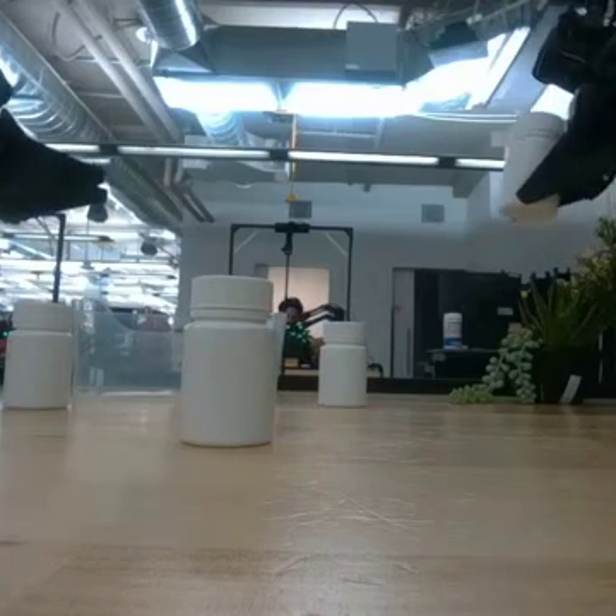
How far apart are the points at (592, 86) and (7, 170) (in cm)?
43.7
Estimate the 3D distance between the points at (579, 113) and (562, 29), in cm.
7.0
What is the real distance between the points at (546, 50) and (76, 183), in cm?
36.5
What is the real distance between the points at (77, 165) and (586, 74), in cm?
38.6
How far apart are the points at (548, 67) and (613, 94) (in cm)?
6.8
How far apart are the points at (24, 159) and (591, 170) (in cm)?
40.5
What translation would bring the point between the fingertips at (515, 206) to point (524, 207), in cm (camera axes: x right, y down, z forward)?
1.1, -0.2, 1.5
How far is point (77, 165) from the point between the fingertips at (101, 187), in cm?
3.7
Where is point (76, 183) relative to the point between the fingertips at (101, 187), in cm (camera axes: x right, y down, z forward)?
-0.4, 0.5, -3.7
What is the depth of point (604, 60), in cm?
33.1
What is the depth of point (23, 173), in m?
0.414
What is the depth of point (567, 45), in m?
0.388
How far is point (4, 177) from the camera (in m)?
0.405
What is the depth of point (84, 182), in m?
0.438
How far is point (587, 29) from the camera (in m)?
0.368
